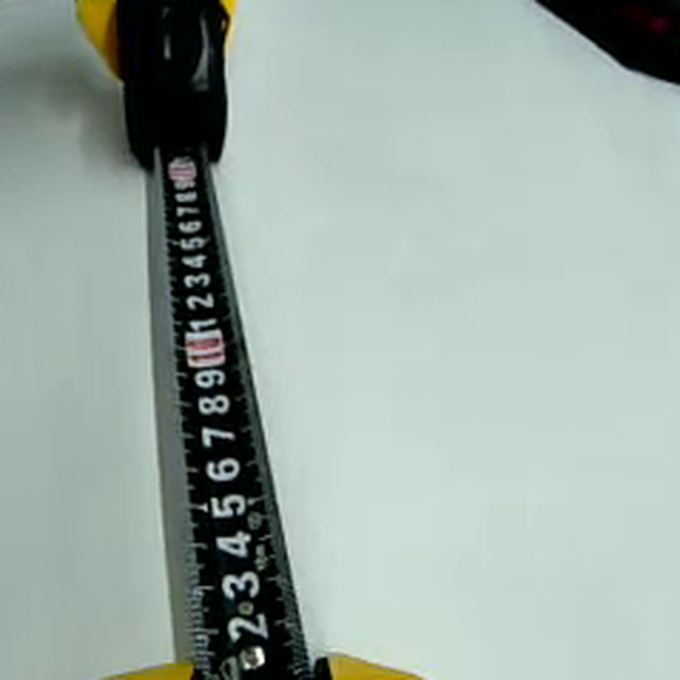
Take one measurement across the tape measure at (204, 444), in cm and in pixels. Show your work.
Real size ~ 2.7 cm
Edges: (162, 453), (259, 433)
Size in pixels = sqrt((259 - 162)**2 + (453 - 433)**2) = 99 px
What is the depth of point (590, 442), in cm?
16.8
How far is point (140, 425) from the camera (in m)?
0.170
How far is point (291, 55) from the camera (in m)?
0.349
